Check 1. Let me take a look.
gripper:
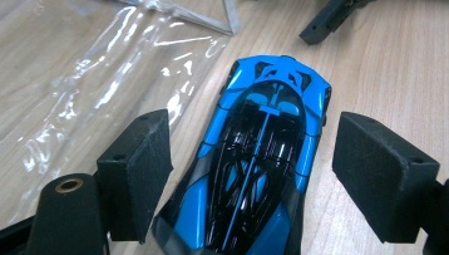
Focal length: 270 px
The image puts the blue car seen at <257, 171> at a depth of 14.3 centimeters.
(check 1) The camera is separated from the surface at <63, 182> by 6.9 centimeters.
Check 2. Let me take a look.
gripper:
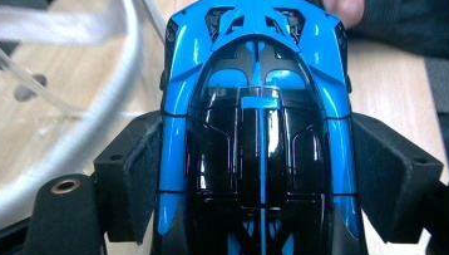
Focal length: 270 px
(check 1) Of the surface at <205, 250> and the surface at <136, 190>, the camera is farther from the surface at <205, 250>.
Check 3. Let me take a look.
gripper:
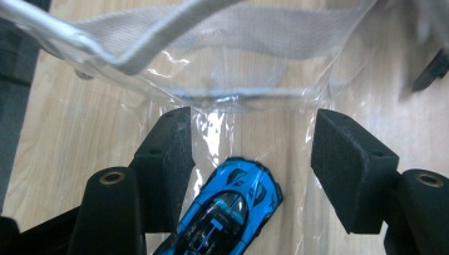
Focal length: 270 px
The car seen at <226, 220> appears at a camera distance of 24.7 centimeters.
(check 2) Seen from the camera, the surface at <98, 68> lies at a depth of 41.4 centimeters.
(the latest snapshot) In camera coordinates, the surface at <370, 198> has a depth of 7.6 centimeters.
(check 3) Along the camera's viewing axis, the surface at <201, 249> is 24.5 centimeters out.
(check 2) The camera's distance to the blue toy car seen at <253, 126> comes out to 8.1 centimeters.
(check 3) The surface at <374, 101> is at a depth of 25.9 centimeters.
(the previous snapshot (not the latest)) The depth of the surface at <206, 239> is 7.8 centimeters.
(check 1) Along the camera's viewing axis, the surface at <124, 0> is 25.2 centimeters out.
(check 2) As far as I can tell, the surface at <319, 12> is 9.1 centimeters from the camera.
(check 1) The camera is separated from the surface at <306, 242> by 15.3 centimeters.
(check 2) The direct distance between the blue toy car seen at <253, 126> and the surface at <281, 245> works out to 3.5 centimeters.
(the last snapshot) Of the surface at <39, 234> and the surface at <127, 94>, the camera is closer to the surface at <39, 234>.
